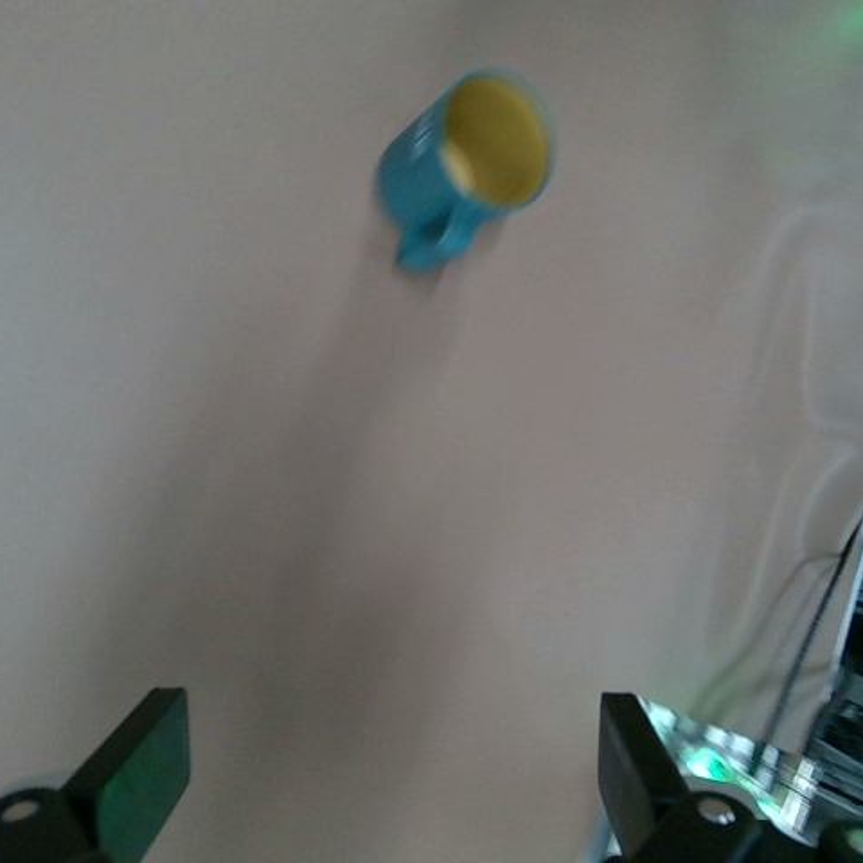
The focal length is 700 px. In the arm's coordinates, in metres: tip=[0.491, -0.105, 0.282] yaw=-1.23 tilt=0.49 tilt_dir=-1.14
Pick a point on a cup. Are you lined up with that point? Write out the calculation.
Cup: at (473, 160)
Where the gripper would land: (201, 527)
Offset right in the image ≈ 0.177 m
Offset up in the image ≈ 0.233 m
Image right, in the arm's axes = (cos(yaw), sin(yaw)) = (cos(-1.23), sin(-1.23)) = (0.334, -0.942)
Image up, in the arm's axes = (-sin(yaw), cos(yaw)) = (0.942, 0.334)
Move = offset right × image right + offset up × image up = 0.177 × (0.334, -0.942) + 0.233 × (0.942, 0.334) = (0.279, -0.089) m
Target = tip + move = (0.491, -0.105) + (0.279, -0.089) = (0.770, -0.194) m
Distance to move = √(0.279² + (-0.089)²) = 0.293 m
Lined up (within 0.02 m)? 0.293 ≥ 0.02, so no
